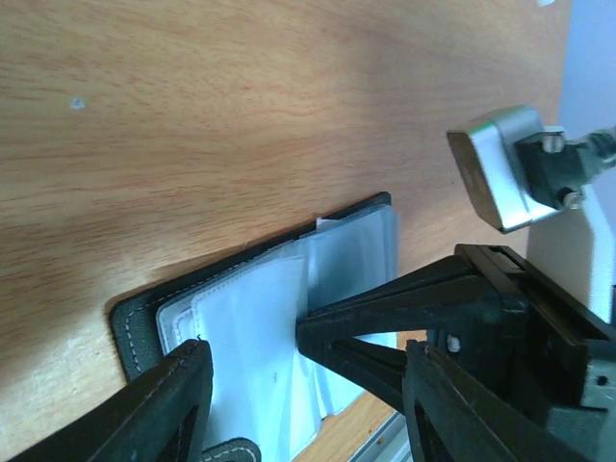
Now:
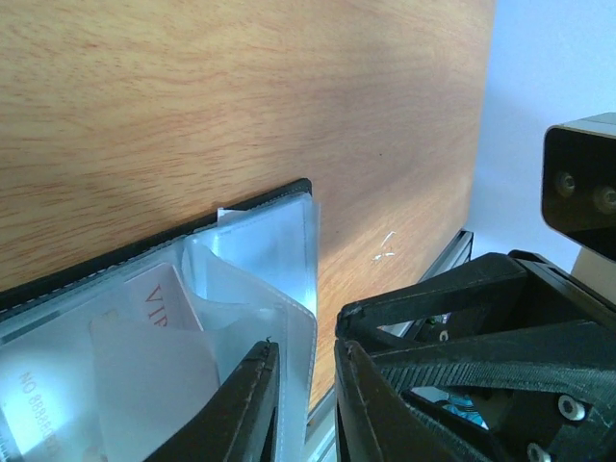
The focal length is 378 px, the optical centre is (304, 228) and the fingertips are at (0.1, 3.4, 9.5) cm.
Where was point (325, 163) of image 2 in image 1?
[404, 185]
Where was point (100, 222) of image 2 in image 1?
[240, 218]
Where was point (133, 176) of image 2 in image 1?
[263, 185]
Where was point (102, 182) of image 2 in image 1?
[243, 187]
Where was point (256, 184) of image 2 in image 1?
[348, 198]
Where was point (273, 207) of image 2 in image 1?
[359, 217]
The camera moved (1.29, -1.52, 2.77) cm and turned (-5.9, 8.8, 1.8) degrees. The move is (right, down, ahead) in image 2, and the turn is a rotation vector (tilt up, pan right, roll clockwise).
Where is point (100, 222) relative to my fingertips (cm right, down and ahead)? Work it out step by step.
In image 1: (240, 218)
Lens distortion: small
Without the rotation = (240, 218) rotated by (5.9, -8.8, -1.8) degrees = (176, 181)
Disparity in x = 176 − 100 = 76 px
Pixels from centre = 176 − 304 = -128 px
Depth = (focal length × move right − pixels from centre × move ahead) ÷ disparity = (378 × 1.29 − (-128) × 2.77) ÷ 76 = (487.62 − (-354.56)) ÷ 76 = 842.18 ÷ 76 = 11.1 cm
Right of the camera = (x − centre x) × depth ÷ focal length = (100 − 304) × 11.1 ÷ 378 = -6.0 cm
Down from the camera = (y − centre y) × depth ÷ focal length = (222 − 228) × 11.1 ÷ 378 = -0.2 cm
From the fingertips = (right, down, depth) − fingertips = (-6.0, -0.2, 11.1) − (0.1, 3.4, 9.5) = (-6.1, -3.6, 1.6) cm
Would the fingertips close on that exact spot? no
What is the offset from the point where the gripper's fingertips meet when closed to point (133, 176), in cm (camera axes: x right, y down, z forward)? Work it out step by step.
In image 1: (263, 185)
Lens distortion: small
Without the rotation = (263, 185) rotated by (5.9, -8.8, -1.8) degrees = (199, 145)
Disparity in x = 199 − 133 = 66 px
Pixels from centre = 199 − 304 = -105 px
Depth = (focal length × move right − pixels from centre × move ahead) ÷ disparity = (378 × 1.29 − (-105) × 2.77) ÷ 66 = (487.62 − (-290.85)) ÷ 66 = 778.47 ÷ 66 = 11.8 cm
Right of the camera = (x − centre x) × depth ÷ focal length = (133 − 304) × 11.8 ÷ 378 = -5.3 cm
Down from the camera = (y − centre y) × depth ÷ focal length = (176 − 228) × 11.8 ÷ 378 = -1.6 cm
From the fingertips = (right, down, depth) − fingertips = (-5.3, -1.6, 11.8) − (0.1, 3.4, 9.5) = (-5.4, -5.0, 2.3) cm
Would the fingertips close on that exact spot? no
